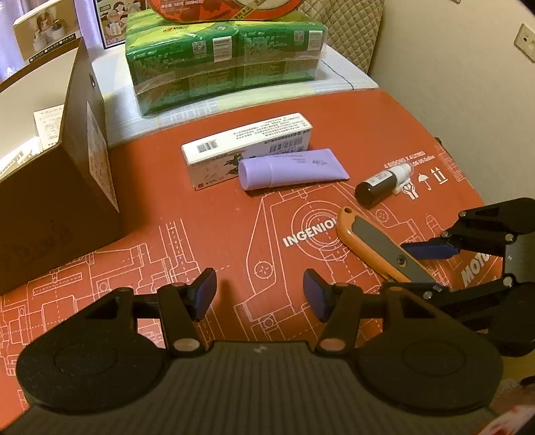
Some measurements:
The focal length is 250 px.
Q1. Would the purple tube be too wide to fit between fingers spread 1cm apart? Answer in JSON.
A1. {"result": true}

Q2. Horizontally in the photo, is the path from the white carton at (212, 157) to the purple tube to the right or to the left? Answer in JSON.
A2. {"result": "right"}

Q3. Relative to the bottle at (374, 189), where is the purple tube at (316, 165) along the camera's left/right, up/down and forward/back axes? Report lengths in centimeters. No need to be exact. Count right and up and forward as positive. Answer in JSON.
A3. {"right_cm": -5, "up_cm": 2, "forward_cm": 2}

